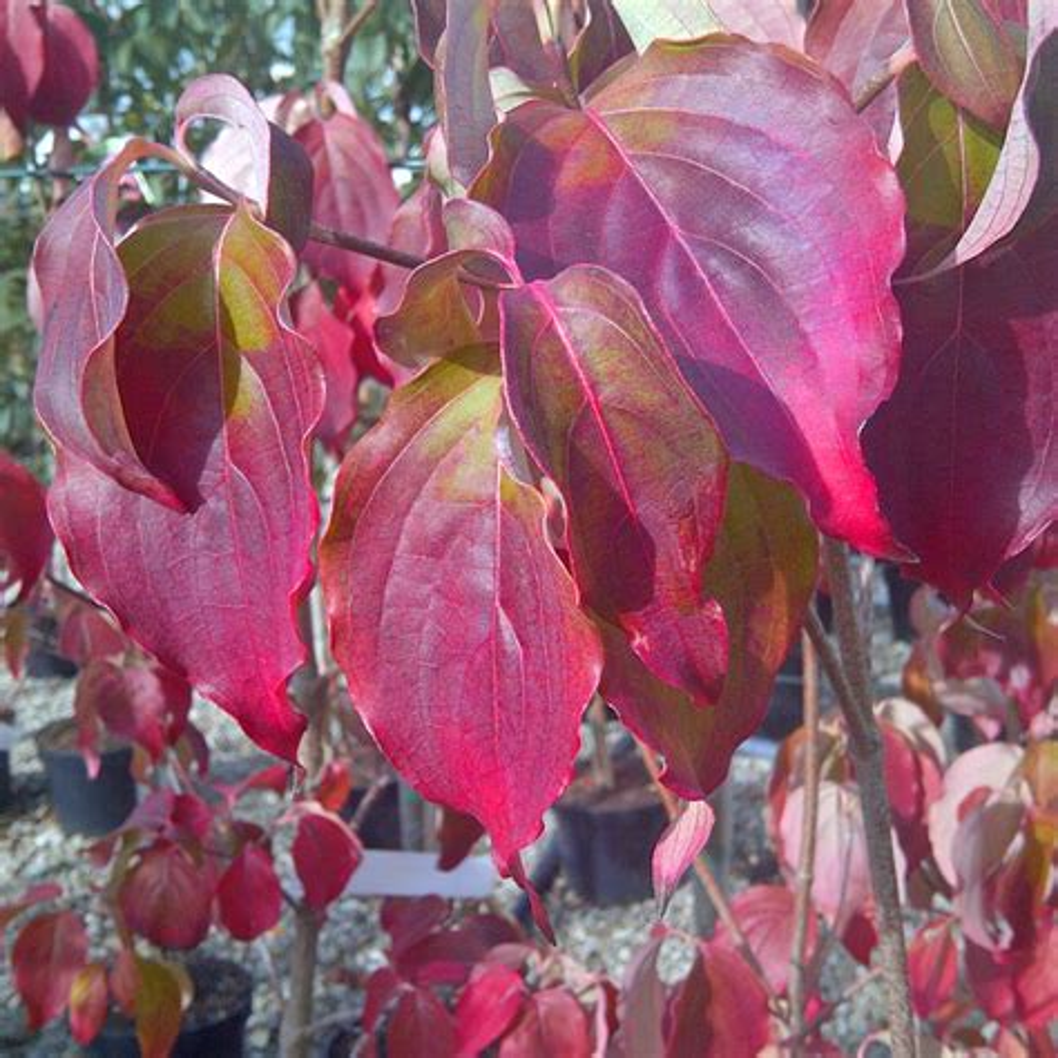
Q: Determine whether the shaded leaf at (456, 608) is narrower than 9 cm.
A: Yes.
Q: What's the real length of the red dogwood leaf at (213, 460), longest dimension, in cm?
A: 9.6
